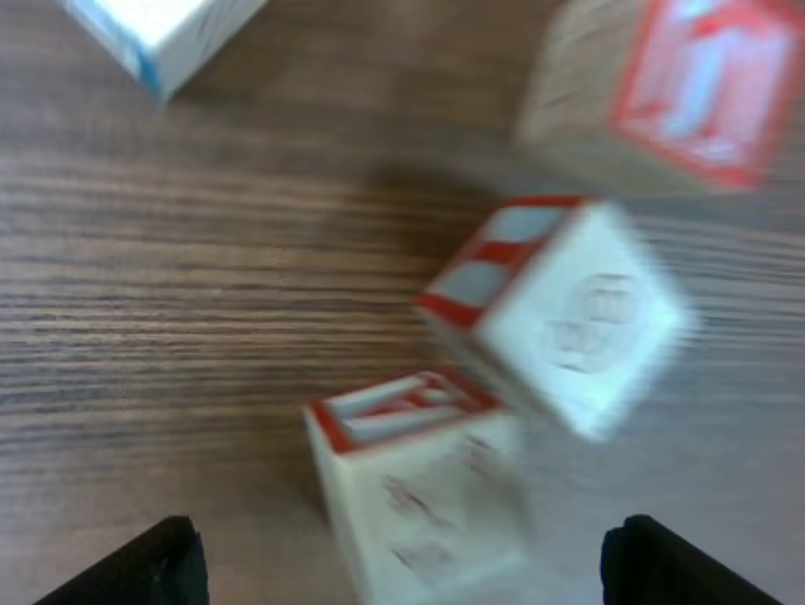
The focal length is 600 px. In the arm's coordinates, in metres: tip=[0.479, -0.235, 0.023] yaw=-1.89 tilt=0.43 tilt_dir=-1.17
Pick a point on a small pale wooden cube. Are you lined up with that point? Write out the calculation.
Small pale wooden cube: pixel (668, 75)
Spot straight below the gripper: (408, 548)
Error right in the image ≈ 0.045 m
Error up in the image ≈ 0.075 m
Image right, in the arm's axes = (cos(yaw), sin(yaw)) = (cos(-1.89), sin(-1.89)) = (-0.314, -0.949)
Image up, in the arm's axes = (-sin(yaw), cos(yaw)) = (0.949, -0.314)
Move = error right × image right + error up × image up = 0.045 × (-0.314, -0.949) + 0.075 × (0.949, -0.314) = (0.057, -0.066) m
Target = tip + move = (0.479, -0.235) + (0.057, -0.066) = (0.536, -0.301) m
Length of the move = √(0.057² + (-0.066)²) = 0.087 m
Lined up (within 0.02 m)? 0.087 ≥ 0.02, so no
